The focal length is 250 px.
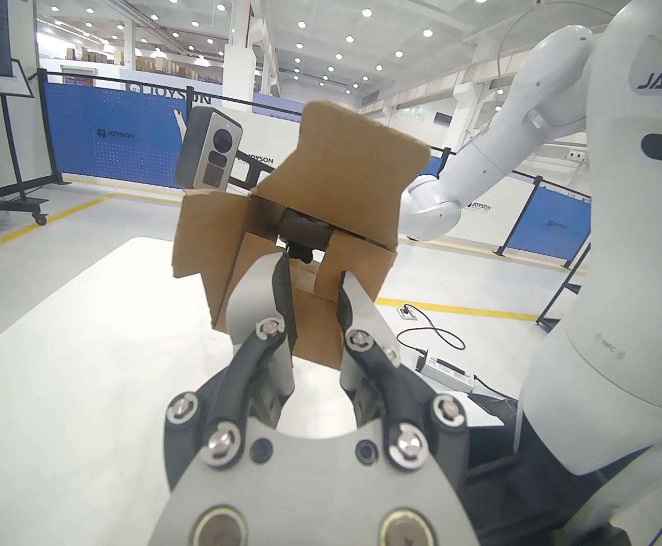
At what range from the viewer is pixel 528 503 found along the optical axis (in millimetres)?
487

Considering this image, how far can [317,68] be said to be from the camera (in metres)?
5.722

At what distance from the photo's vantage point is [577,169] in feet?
11.790

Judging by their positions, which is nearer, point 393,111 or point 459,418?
point 459,418

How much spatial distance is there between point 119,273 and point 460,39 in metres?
6.537

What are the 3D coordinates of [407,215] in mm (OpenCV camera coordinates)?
(173, -118, 467)

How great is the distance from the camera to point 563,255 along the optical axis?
138.66 inches

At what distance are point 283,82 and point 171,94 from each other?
4.433m

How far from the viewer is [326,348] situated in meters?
0.142

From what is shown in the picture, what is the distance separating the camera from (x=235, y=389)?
0.226 feet

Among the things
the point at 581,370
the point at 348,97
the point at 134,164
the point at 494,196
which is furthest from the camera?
the point at 348,97

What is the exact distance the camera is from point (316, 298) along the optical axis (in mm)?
136

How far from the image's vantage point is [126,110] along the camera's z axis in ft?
7.843

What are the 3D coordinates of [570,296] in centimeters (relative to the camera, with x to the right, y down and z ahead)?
(243.6, 18.1, 222.0)

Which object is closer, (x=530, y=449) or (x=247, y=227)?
(x=247, y=227)

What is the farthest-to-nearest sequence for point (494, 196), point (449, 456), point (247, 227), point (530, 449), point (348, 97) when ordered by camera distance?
point (348, 97) > point (494, 196) > point (530, 449) > point (247, 227) > point (449, 456)

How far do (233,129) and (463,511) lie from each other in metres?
0.252

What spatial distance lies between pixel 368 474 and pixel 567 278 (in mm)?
2575

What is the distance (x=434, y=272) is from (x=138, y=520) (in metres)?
2.739

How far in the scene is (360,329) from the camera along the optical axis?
0.090 m

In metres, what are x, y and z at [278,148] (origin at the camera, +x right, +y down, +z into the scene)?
(-0.411, -1.410, 2.667)

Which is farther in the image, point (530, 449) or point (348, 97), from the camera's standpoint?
point (348, 97)

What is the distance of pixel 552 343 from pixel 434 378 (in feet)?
3.299
